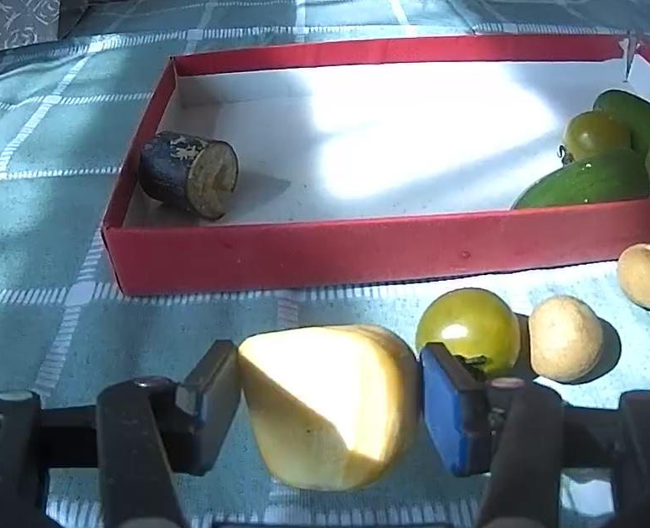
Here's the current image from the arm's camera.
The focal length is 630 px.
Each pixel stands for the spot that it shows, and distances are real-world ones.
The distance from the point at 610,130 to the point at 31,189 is 31 centimetres.
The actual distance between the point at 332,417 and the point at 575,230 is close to 15 centimetres.
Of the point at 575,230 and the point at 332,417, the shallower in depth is the point at 332,417.
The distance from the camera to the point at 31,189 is 32 centimetres.
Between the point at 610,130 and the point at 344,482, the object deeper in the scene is the point at 610,130.
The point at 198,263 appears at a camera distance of 23 centimetres.
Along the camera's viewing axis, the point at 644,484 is 7 centimetres out.
